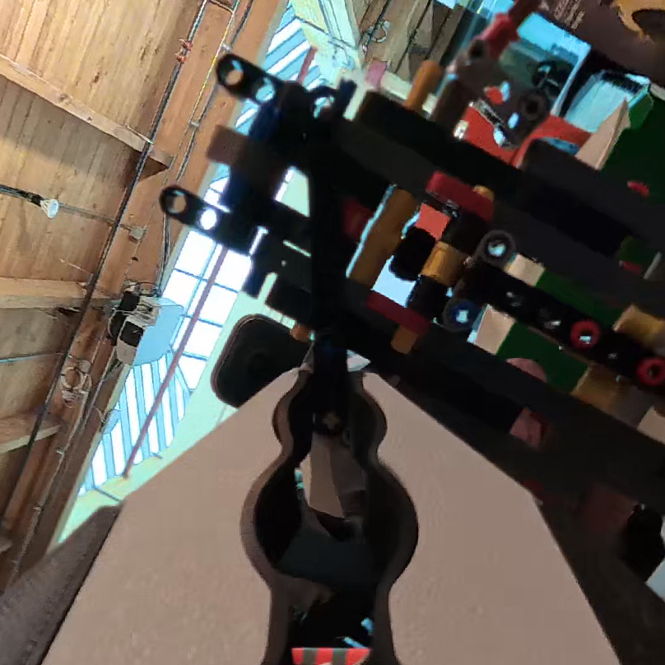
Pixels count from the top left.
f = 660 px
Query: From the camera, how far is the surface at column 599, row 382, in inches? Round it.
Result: 6 in.
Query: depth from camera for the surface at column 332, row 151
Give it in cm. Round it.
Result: The camera is 16 cm from the surface at column 332, row 151.
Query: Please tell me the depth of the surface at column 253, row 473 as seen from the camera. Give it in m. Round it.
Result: Depth: 0.10 m.
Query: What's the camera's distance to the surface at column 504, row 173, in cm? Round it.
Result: It's roughly 16 cm from the lens.
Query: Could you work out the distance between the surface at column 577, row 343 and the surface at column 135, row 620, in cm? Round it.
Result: Around 11 cm.
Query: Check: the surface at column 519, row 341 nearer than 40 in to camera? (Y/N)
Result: Y.
